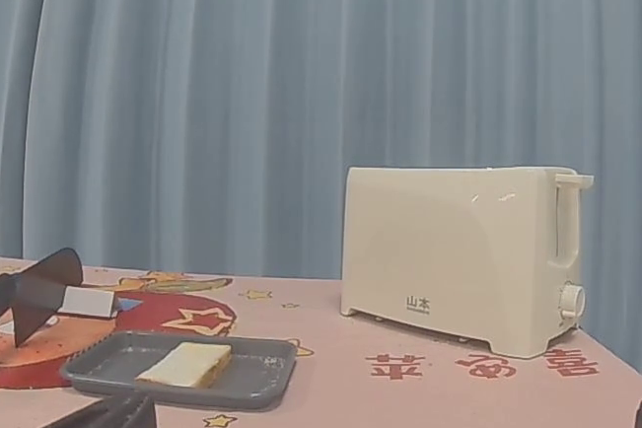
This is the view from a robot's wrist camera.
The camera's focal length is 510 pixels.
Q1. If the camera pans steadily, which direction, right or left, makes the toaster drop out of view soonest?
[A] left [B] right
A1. [A] left

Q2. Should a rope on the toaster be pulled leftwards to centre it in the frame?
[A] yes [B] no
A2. [A] yes

